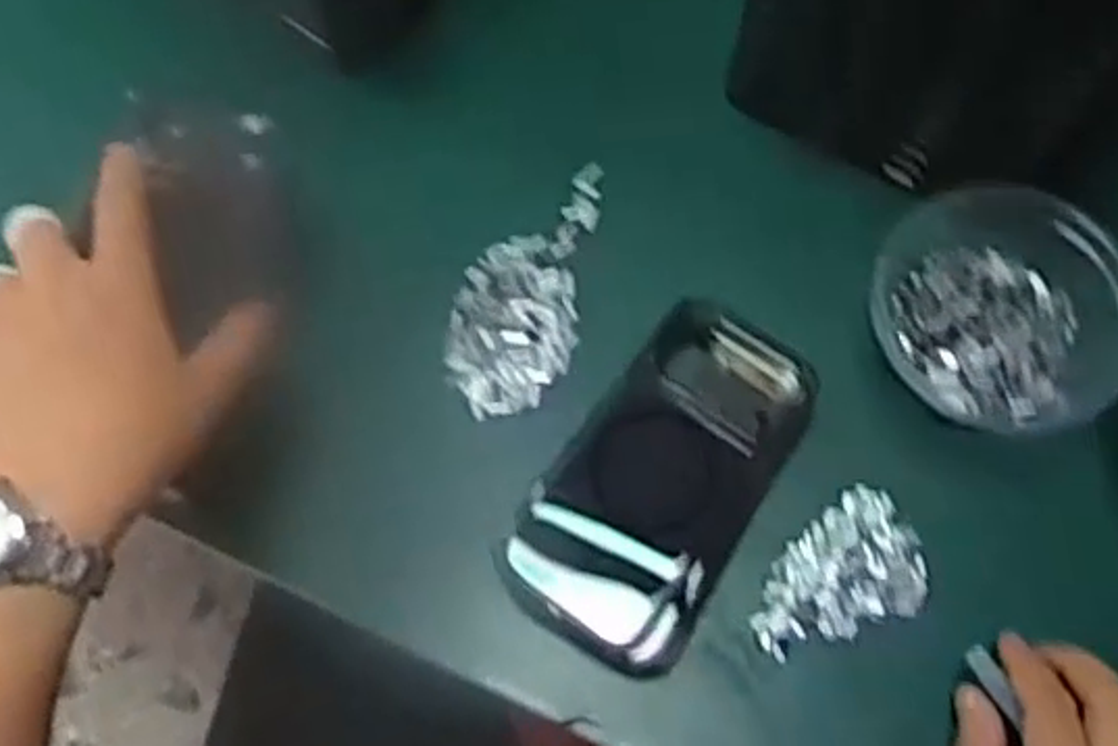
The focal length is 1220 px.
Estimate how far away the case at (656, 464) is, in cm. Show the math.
Edges: (751, 324), (571, 642)
Real span ≈ 16.0 cm
Span in pixels = √((751 - 571)² + (642 - 324)²) = 365 px
Distance from the camera = focal length × real span / span in pixels = 1220 × 16.0 / 365 = 53.5 cm
